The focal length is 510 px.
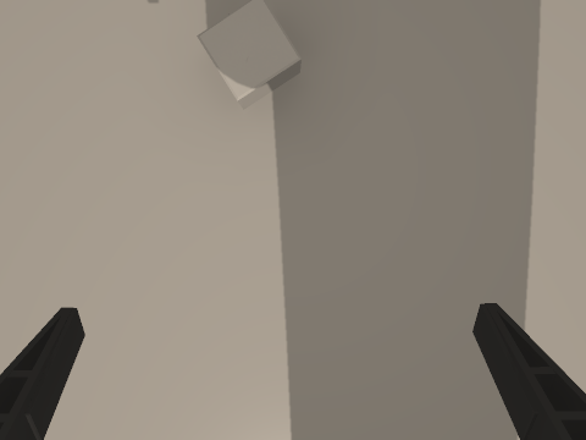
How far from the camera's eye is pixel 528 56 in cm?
21.3

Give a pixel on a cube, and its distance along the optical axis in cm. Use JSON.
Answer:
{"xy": [252, 51], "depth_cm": 18.4}

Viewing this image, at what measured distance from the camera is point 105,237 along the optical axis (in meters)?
0.22

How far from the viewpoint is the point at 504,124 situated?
0.705 ft

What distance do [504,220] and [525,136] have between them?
3.5 centimetres

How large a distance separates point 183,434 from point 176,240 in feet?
0.28

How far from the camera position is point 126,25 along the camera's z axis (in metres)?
0.21

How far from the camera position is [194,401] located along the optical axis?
0.23 m

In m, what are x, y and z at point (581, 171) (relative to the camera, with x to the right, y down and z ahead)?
(0.117, -0.020, 0.217)

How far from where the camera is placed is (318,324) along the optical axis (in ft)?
0.73

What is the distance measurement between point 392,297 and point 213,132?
103 millimetres

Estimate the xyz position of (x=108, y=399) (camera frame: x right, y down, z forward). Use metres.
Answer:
(-0.082, 0.080, 0.224)

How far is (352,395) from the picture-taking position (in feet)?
0.74

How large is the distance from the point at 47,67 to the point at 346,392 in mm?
189

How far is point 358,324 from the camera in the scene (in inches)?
8.74
